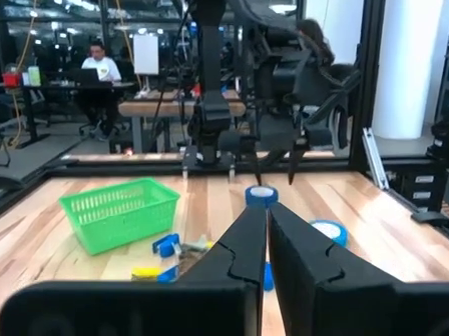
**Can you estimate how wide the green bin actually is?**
15.3cm

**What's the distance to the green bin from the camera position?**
45.8cm

